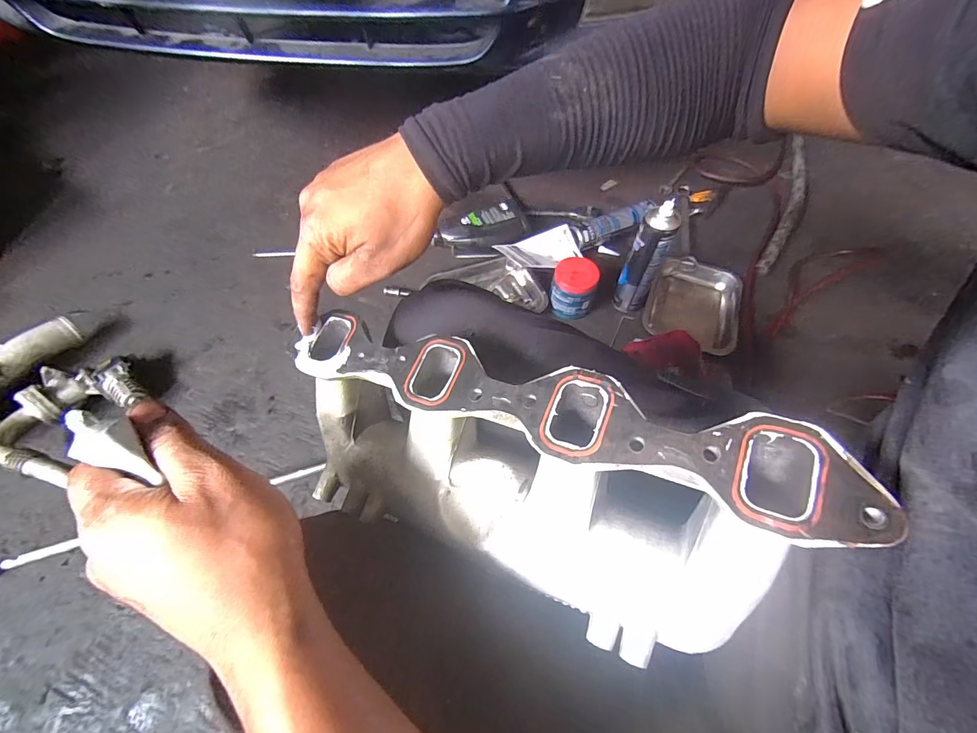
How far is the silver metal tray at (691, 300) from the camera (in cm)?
91.0
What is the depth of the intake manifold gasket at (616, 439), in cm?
27.2
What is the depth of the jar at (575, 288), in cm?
88.8
